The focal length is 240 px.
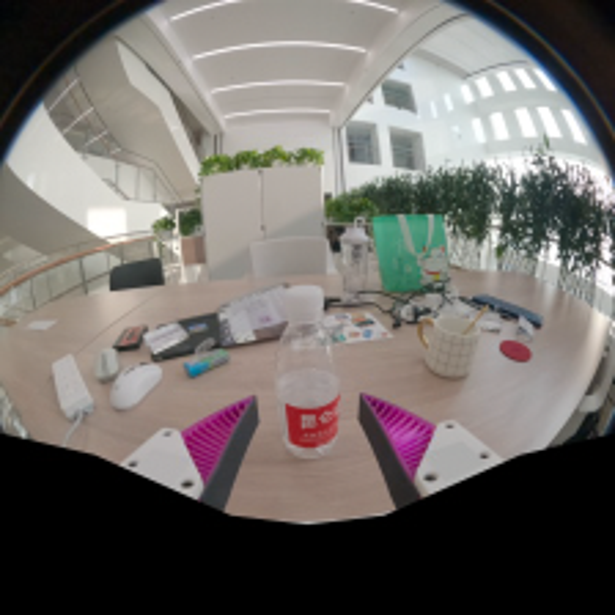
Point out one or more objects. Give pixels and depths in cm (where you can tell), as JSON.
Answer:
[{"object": "pink-and-teal marker", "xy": [207, 363], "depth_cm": 37.3}, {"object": "white computer mouse", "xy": [138, 385], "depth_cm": 28.5}, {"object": "desk", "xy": [166, 413], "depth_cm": 26.9}, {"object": "small clear water bottle", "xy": [311, 399]}, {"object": "green bag", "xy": [413, 253], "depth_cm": 72.2}, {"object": "small red lid", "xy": [514, 350]}]

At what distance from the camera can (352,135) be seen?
5.654 metres

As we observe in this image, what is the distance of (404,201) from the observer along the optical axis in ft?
11.667

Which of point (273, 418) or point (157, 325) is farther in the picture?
point (157, 325)

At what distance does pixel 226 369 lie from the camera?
0.387 m

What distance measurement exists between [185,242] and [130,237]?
182.2 cm

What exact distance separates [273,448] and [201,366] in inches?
7.92

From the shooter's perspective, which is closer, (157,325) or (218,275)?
(157,325)

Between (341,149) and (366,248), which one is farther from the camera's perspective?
(341,149)

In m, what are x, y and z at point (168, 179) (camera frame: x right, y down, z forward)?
(-3.604, -3.248, 4.726)

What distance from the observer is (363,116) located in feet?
17.592

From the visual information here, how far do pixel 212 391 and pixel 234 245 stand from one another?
2817 mm

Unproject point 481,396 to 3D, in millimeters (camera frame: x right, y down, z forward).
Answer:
(256, 134, 265)

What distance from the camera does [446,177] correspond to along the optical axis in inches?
99.86

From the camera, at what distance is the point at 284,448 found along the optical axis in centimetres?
23.1

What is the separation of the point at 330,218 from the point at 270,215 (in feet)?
2.532

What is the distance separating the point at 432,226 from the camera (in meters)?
0.688

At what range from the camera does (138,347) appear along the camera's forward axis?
0.440m
